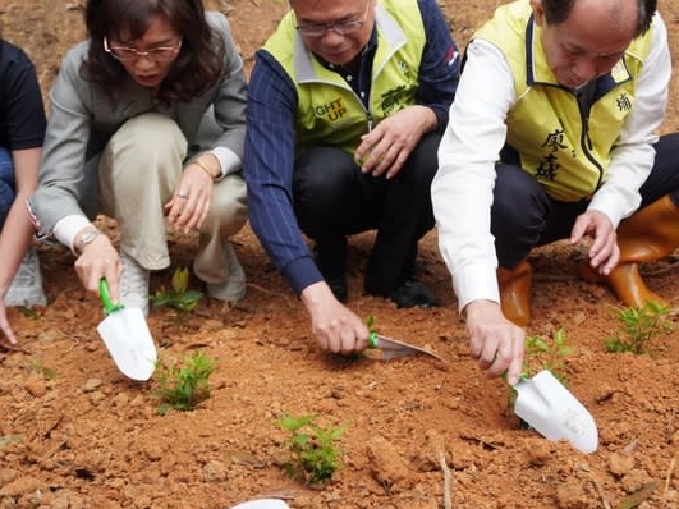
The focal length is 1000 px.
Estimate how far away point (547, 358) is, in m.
2.648
